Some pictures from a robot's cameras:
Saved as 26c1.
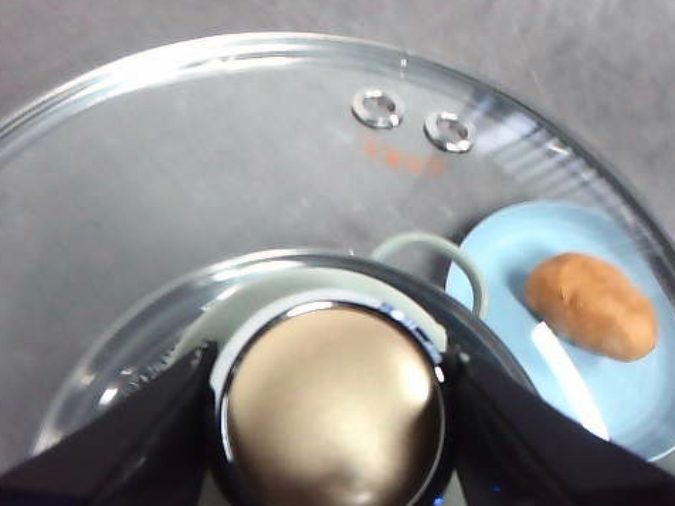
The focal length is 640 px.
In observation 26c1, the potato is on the right.
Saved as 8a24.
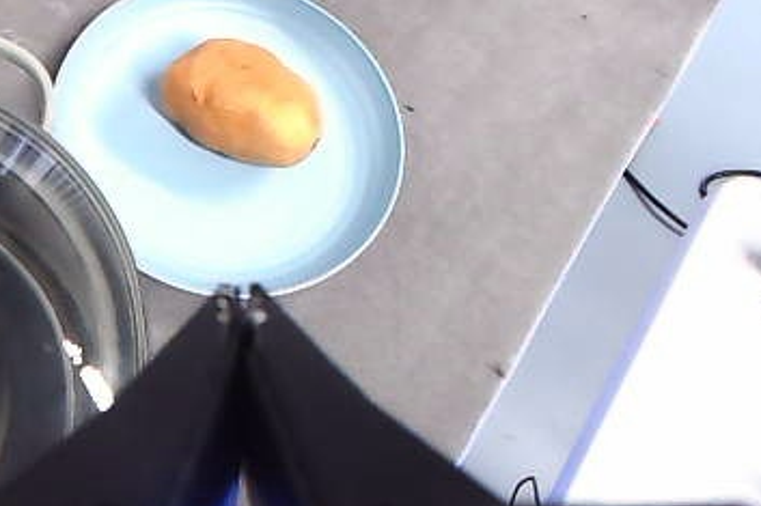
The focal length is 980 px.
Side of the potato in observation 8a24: left.
